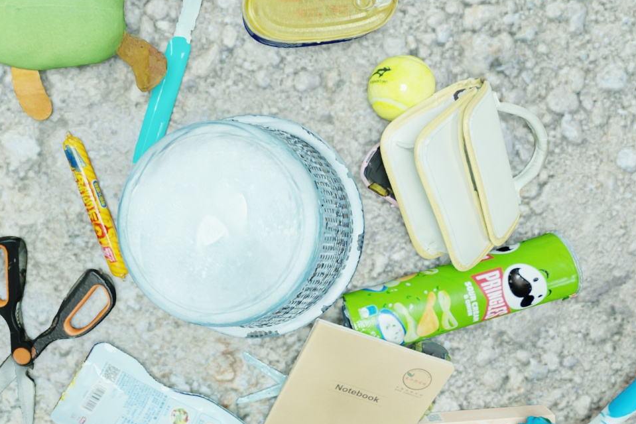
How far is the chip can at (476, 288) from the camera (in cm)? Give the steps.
Edges: (348, 326), (577, 257)
True span parallel to the image plane ~ 24.7 cm
Apparent span = sqrt((577 - 348)**2 + (326 - 257)**2) = 239 px
Focal length ~ 610 px
Distance = focal length * true span / apparent span = 610 * 24.7 / 239 = 63.0 cm
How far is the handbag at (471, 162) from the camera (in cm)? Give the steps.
Edges: (400, 213), (542, 123)
True span parallel to the image plane ~ 16.3 cm
Apparent span = sqrt((542 - 400)**2 + (213 - 123)**2) = 168 px
Distance = focal length * true span / apparent span = 610 * 16.3 / 168 = 59.2 cm
